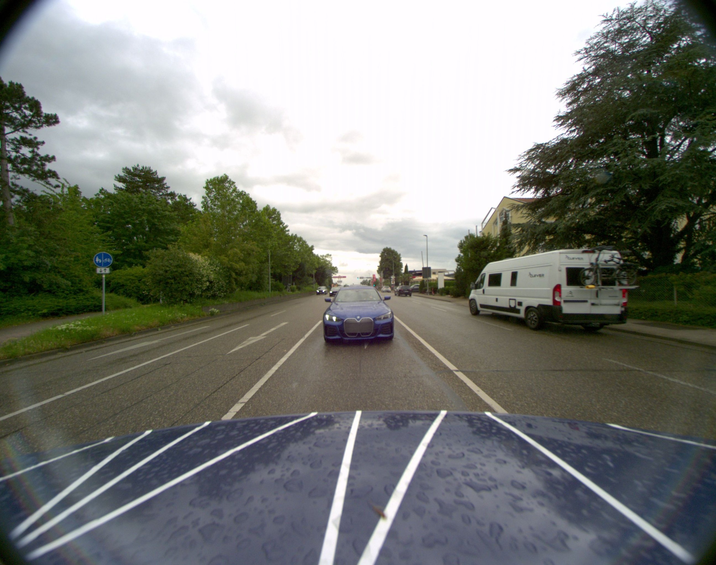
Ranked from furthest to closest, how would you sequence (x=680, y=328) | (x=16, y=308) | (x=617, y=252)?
(x=16, y=308)
(x=680, y=328)
(x=617, y=252)

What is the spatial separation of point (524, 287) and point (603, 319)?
2387mm

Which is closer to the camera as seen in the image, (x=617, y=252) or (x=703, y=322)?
(x=617, y=252)

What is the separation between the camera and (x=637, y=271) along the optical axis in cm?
603

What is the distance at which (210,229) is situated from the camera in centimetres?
1741

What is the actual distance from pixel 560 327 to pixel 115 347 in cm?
1320

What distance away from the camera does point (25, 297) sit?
44.4 ft

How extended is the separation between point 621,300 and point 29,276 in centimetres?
2514

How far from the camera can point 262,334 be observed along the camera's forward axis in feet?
28.9

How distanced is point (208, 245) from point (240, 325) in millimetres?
9757

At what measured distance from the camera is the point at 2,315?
1251cm

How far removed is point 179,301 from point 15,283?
8362 mm

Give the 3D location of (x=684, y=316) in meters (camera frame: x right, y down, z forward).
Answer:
(10.25, 0.96, 7.91)

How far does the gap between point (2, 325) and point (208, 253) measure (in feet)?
30.4

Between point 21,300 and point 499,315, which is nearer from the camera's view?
point 499,315

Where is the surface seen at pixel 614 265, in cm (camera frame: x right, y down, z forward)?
(625, -49, 616)

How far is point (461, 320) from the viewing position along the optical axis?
34.7ft

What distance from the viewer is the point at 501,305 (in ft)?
31.7

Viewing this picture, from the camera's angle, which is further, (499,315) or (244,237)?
(244,237)

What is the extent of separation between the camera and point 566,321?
674cm

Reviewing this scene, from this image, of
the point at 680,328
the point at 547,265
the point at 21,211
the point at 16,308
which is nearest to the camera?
the point at 547,265

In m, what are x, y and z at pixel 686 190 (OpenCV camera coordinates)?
(12.29, -3.57, 9.44)

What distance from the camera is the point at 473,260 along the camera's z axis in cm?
2246
